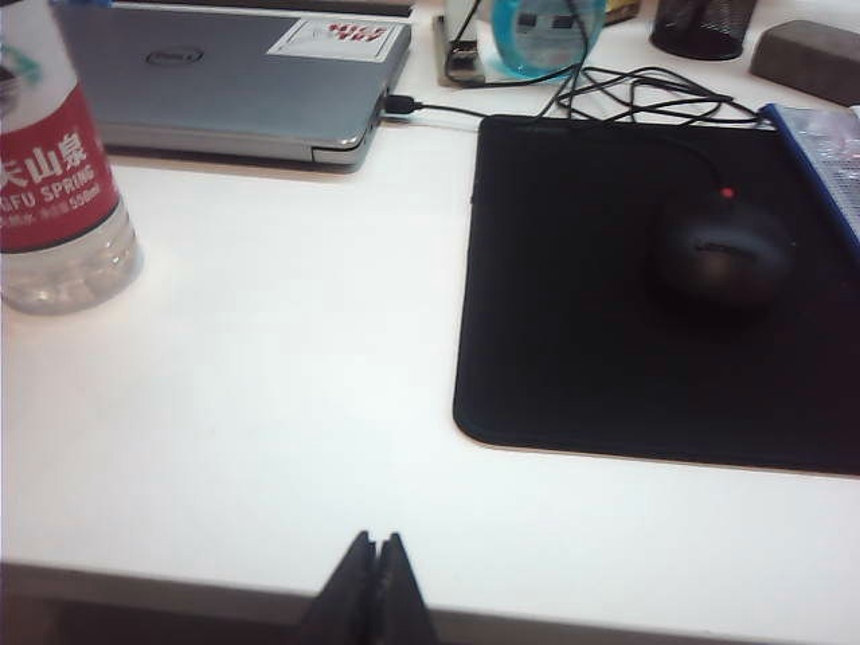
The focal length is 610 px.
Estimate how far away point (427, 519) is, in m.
0.203
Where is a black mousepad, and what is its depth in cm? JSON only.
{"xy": [578, 362], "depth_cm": 25.4}
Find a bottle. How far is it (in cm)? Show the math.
Pixel: (544, 36)
Edges: (495, 38), (595, 38)
Size in the image = 595 - 495 = 100 px
Physical size ~ 7.8 cm
Depth = focal length * physical size / size in the image = 610 * 7.8 / 100 = 47.6 cm
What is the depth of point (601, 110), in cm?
45.1
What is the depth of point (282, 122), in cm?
37.7
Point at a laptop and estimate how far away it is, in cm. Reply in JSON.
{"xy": [290, 88], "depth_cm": 41.7}
